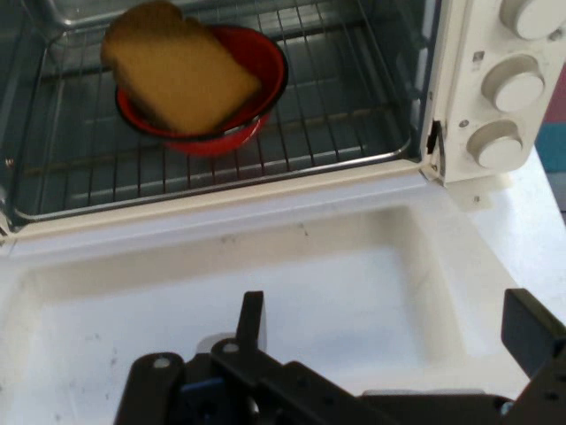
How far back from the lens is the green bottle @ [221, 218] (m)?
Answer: I don't see any green bottle in this image.
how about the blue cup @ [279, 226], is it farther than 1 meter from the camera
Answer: I can't spot any blue cup.
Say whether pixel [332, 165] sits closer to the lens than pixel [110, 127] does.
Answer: Yes
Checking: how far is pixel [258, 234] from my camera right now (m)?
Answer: ~0.51 meters
